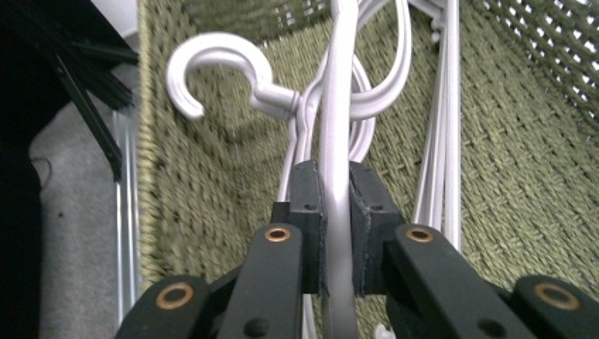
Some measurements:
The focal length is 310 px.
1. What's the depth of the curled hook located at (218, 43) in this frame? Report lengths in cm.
I'd say 19.5 centimetres.
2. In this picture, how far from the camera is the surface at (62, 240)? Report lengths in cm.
It's roughly 99.7 centimetres from the lens.
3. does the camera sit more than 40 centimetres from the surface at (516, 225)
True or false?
false
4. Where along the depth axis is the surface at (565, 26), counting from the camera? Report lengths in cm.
Depth: 19.8 centimetres.
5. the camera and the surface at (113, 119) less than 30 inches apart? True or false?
false
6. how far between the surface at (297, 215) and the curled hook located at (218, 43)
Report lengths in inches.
Around 6.2 inches.
